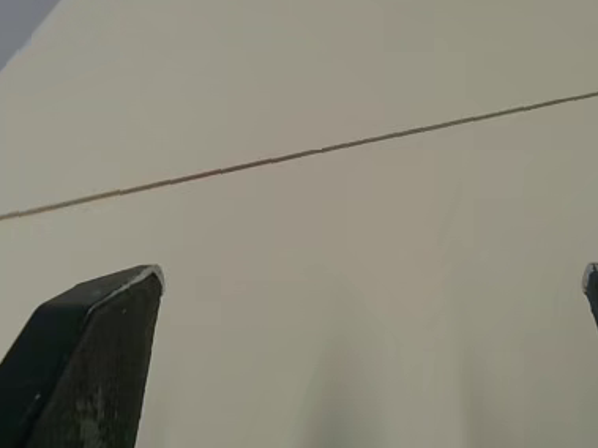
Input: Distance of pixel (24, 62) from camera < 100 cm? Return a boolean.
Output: True
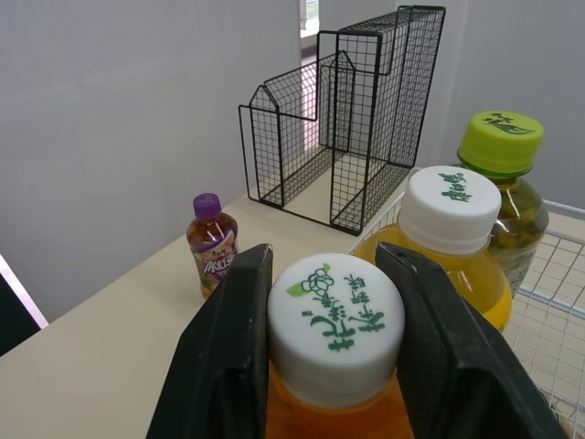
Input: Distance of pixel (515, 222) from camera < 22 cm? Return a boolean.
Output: True
